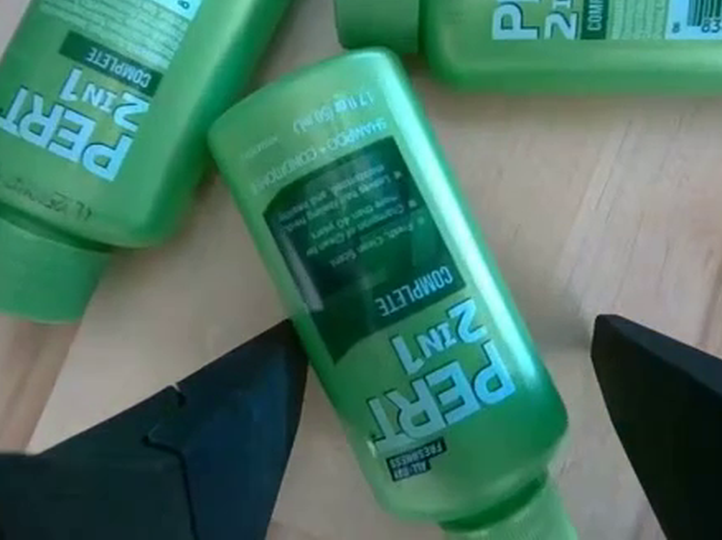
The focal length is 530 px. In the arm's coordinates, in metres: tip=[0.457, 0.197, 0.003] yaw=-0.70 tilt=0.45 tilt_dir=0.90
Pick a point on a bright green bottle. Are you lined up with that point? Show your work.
Bright green bottle: at (140, 40)
Going straight down, the gripper lands at: (460, 334)
Offset right in the image ≈ -0.054 m
Offset up in the image ≈ 0.050 m
Image right, in the arm's axes = (cos(yaw), sin(yaw)) = (cos(-0.70), sin(-0.70)) = (0.765, -0.644)
Image up, in the arm's axes = (-sin(yaw), cos(yaw)) = (0.644, 0.765)
Move = offset right * image right + offset up * image up = -0.054 * (0.765, -0.644) + 0.050 * (0.644, 0.765) = (-0.009, 0.073) m
Target = tip + move = (0.457, 0.197) + (-0.009, 0.073) = (0.448, 0.270) m
Length of the move = sqrt((-0.009)^2 + 0.073^2) = 0.074 m
Lined up (within 0.02 m)? 0.074 >= 0.02, so no
